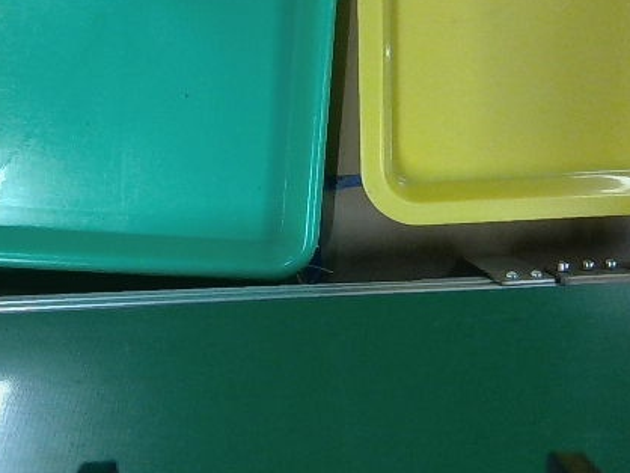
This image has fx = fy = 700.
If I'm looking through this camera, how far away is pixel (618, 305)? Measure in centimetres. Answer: ~41.5 centimetres.
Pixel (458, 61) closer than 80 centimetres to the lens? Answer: Yep.
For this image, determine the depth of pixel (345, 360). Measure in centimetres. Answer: ~40.7 centimetres.
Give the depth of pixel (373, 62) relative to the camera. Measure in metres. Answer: ~0.413 metres.
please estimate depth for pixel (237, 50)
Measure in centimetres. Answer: ~43.1 centimetres.
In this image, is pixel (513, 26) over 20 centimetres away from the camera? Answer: Yep.
